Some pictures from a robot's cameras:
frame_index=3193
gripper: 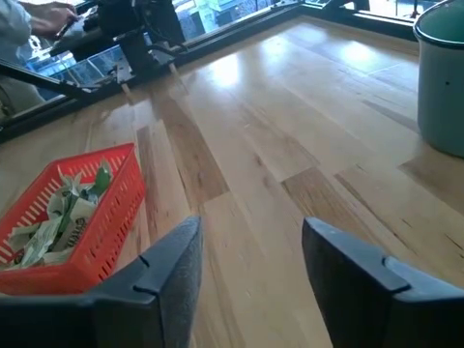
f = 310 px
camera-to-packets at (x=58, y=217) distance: 27.6 centimetres
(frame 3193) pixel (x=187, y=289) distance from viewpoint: 8.3 centimetres
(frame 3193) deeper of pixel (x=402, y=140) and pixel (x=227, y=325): pixel (x=402, y=140)
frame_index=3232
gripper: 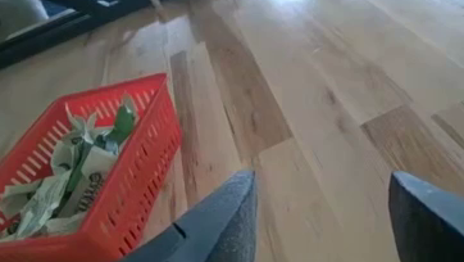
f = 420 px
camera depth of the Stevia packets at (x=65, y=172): 30.2 centimetres
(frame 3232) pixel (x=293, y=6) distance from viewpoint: 48.4 centimetres
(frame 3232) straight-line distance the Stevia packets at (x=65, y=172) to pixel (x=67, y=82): 27.8 centimetres
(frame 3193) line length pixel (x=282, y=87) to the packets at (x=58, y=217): 32.9 centimetres
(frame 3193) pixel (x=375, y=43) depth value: 47.5 centimetres
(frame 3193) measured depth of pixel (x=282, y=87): 45.2 centimetres
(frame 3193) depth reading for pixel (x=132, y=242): 29.5 centimetres
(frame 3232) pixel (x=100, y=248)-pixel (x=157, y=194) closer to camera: pixel (x=100, y=248)
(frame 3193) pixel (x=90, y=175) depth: 33.7 centimetres
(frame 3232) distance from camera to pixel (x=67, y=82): 55.0 centimetres
